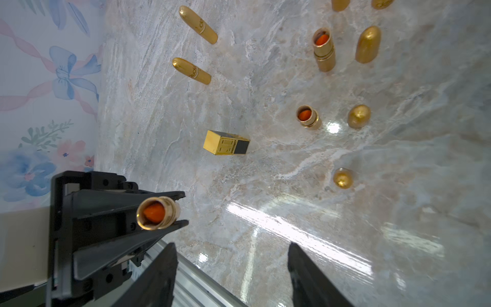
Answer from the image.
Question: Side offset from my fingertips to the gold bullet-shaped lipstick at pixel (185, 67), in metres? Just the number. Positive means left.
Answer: +0.077

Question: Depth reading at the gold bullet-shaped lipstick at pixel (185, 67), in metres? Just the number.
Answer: 0.256

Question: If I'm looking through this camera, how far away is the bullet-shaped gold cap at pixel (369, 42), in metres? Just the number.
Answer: 0.161

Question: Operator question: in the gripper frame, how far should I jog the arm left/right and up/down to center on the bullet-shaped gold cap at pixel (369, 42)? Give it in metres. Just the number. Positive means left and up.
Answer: [-0.125, +0.104]

